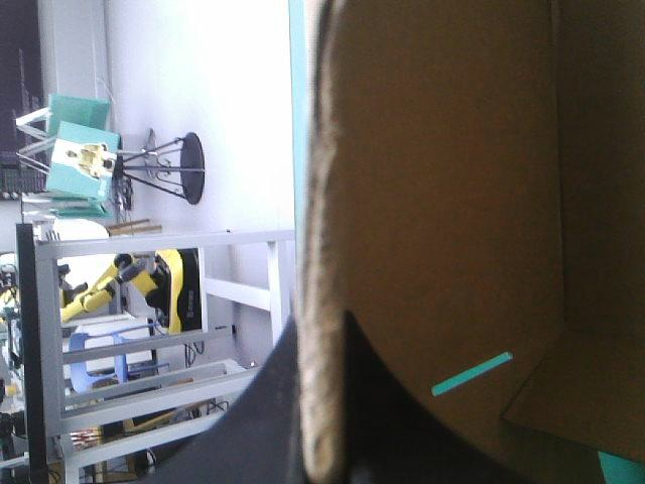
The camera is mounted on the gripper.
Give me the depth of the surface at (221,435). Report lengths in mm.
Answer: 69 mm
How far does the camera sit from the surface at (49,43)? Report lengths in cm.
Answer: 488.6 cm
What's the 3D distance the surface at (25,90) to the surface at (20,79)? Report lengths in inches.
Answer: 4.2 in
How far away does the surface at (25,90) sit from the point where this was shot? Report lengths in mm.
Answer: 4730 mm
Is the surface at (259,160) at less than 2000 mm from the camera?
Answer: nope
